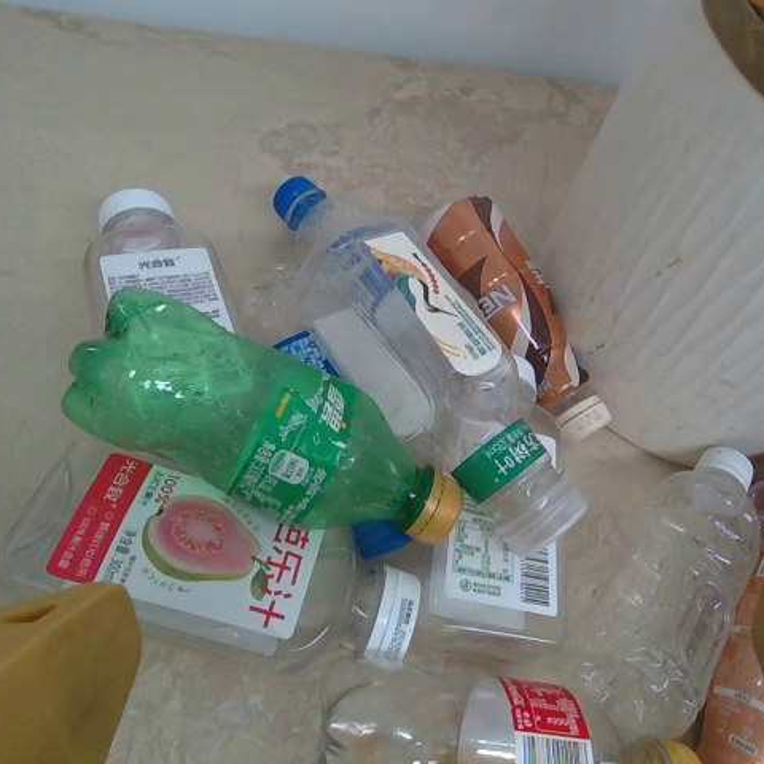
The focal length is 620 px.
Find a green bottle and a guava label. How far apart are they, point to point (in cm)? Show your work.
Green bottle: at (249, 422), depth ~ 22.5 cm
Guava label: at (172, 549), depth ~ 23.5 cm
Gap in the image plane ~ 5.9 cm
Depth gap = 23.5 - 22.5 = 1.0 cm
Straight-line distance = sqrt(gap in the image plane**2 + depth gap**2) = sqrt(5.9**2 + 1.0**2) = 6.0 cm
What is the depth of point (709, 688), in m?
0.29
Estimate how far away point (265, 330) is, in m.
0.36
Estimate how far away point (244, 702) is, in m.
0.26
